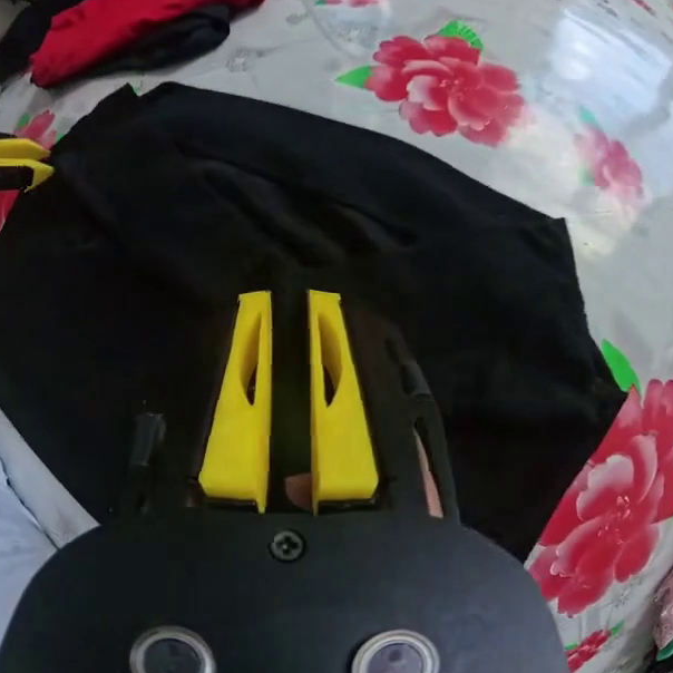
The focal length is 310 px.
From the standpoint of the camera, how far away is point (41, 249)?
8.13 inches

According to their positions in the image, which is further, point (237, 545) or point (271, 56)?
point (271, 56)

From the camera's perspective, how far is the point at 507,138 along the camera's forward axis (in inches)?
7.86

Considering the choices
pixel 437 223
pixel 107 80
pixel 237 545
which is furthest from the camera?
pixel 107 80

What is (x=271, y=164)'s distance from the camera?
7.87 inches

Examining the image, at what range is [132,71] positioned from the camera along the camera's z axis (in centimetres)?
22.9

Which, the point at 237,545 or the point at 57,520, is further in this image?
the point at 57,520

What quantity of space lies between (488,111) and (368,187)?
0.134 m

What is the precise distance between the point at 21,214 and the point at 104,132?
14.0cm

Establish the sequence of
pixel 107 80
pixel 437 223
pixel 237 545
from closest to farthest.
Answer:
pixel 237 545, pixel 437 223, pixel 107 80

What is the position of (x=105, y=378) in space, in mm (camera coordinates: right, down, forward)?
(-175, 37, 197)

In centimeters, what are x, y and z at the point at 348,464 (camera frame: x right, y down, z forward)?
(0.3, 2.8, 6.7)

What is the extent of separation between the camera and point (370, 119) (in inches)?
8.15

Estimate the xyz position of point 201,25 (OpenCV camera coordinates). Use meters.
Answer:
(-0.124, -0.321, 0.198)

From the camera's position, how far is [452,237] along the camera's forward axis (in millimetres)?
188

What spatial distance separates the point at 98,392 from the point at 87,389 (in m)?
0.013

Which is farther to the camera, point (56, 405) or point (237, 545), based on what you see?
point (56, 405)

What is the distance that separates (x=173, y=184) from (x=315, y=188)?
0.364 feet

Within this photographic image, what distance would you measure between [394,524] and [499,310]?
163 mm

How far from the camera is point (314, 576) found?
44 mm

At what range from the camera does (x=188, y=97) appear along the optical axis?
21.0 centimetres

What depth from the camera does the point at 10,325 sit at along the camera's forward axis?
0.205 m

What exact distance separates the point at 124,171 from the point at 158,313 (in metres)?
0.133
